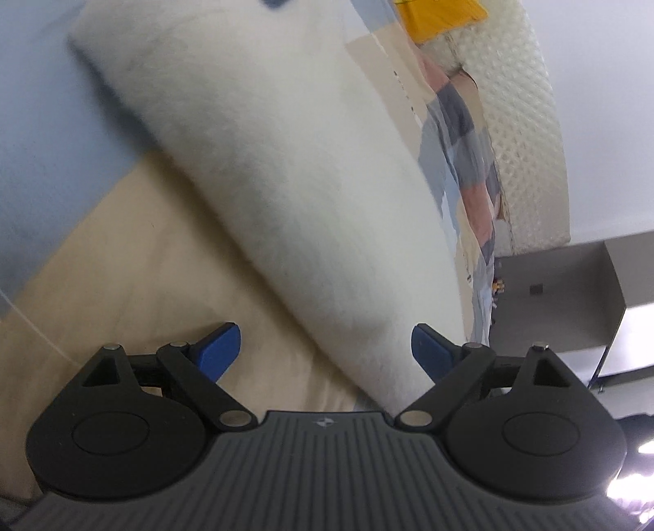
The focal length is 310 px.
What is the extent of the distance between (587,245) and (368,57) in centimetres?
160.0

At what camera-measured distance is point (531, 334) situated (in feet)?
4.846

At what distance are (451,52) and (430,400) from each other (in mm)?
1237

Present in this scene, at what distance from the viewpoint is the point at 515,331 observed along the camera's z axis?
5.092 ft

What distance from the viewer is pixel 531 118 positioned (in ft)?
3.227

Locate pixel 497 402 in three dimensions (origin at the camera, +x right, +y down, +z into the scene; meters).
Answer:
(0.041, 0.035, 0.061)

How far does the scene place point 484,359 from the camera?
87mm

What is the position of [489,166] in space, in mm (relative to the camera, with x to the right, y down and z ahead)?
(639, -364, 1089)

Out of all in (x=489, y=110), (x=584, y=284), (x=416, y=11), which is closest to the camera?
(x=416, y=11)

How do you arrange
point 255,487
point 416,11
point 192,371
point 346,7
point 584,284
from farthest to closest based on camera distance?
point 584,284 > point 416,11 > point 346,7 > point 192,371 > point 255,487

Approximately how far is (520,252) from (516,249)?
0.042m

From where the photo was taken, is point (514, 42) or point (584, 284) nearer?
point (514, 42)

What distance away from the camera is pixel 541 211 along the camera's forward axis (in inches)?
48.98

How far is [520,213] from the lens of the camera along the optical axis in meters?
1.283

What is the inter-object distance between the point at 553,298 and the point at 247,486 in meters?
2.061

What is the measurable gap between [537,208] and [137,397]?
5.252ft

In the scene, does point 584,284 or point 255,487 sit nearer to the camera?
point 255,487

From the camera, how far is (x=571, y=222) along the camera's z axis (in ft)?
4.252

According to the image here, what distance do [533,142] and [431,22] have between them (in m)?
0.675

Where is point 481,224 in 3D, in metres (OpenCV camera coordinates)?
(0.535, -0.114, 0.999)

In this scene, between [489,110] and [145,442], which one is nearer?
[145,442]

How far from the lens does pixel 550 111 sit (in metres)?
0.932

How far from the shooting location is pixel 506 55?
0.849 m
